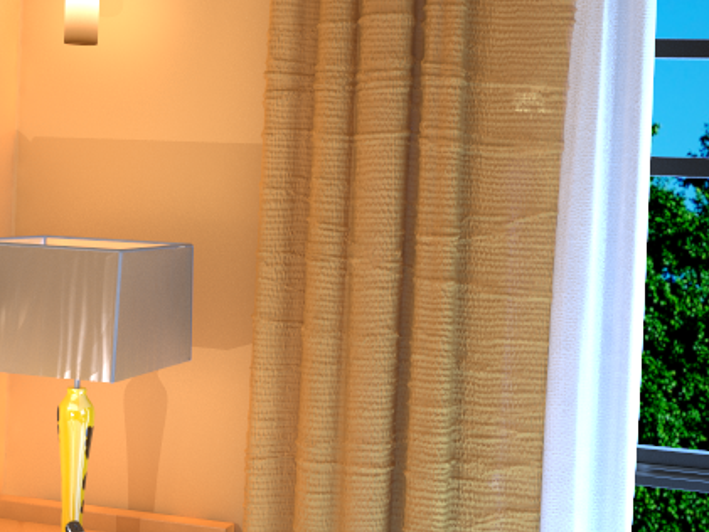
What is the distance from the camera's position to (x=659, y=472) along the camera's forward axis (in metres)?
3.95

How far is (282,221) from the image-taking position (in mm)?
3713

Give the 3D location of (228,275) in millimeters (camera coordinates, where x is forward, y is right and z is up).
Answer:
(3947, -335, -25)

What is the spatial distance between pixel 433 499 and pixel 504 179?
780 mm

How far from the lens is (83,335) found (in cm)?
330

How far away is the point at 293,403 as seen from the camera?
3770mm

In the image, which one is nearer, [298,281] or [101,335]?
[101,335]

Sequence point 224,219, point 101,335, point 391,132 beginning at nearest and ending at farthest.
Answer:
point 101,335 → point 391,132 → point 224,219

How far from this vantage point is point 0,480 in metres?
4.12

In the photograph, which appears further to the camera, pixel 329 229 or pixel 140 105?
pixel 140 105

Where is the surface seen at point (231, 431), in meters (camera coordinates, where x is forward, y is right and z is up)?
(3.96, -0.33, -0.44)

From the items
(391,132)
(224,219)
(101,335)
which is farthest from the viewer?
(224,219)

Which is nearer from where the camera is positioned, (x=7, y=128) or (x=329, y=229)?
(x=329, y=229)

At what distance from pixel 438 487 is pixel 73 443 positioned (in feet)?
2.89

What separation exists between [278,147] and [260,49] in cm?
35

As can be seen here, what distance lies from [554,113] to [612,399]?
0.69m

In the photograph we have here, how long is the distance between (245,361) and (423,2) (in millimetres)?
1044

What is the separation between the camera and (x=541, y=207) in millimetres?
3586

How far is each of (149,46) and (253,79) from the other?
1.02ft

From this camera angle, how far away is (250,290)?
12.9ft

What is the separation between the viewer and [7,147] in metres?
4.04

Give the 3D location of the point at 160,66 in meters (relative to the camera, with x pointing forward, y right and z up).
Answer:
(3.97, -0.52, 0.54)

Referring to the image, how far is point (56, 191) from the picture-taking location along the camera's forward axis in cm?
406
